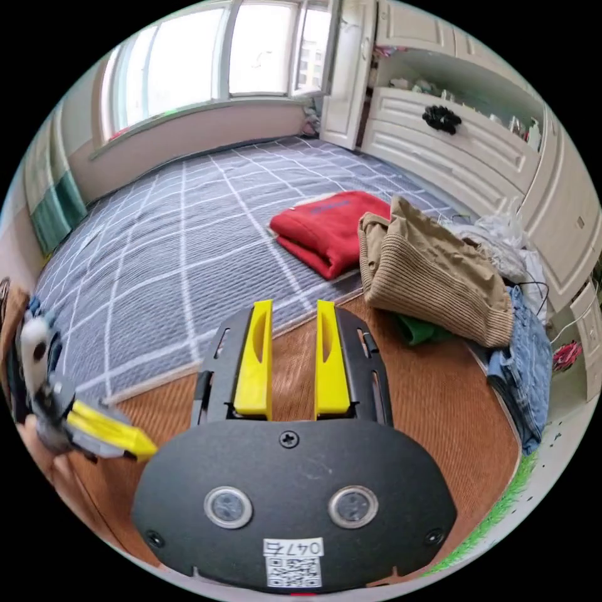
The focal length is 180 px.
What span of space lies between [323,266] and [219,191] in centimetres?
48.6

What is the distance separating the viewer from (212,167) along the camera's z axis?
64.9 centimetres

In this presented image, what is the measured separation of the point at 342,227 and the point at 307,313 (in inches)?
7.65

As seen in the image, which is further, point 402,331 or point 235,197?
point 235,197

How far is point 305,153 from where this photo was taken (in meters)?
0.789

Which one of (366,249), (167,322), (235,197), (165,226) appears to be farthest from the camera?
(235,197)

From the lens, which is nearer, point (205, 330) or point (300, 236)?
point (205, 330)

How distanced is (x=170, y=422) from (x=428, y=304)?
15.17 inches

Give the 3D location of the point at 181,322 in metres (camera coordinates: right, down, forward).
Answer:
(-0.193, 0.024, 0.238)

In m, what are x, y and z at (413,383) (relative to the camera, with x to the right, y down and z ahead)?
(0.161, 0.112, 0.215)

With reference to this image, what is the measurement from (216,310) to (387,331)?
0.886 feet

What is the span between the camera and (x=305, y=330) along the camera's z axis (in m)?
0.251

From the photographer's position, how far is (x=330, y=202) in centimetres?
38.8

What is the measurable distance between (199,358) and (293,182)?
23.67 inches

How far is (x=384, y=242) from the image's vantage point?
236 mm

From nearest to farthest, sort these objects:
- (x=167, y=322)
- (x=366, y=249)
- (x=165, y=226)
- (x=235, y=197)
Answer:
(x=167, y=322) → (x=366, y=249) → (x=165, y=226) → (x=235, y=197)

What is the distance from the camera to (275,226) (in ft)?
1.106

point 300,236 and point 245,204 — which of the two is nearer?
point 300,236

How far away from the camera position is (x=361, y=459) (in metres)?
0.039

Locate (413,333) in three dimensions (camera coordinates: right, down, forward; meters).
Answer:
(0.161, 0.039, 0.227)

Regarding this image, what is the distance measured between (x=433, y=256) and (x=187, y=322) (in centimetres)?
40.6

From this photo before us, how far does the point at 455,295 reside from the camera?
217 mm

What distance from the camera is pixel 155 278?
0.906ft
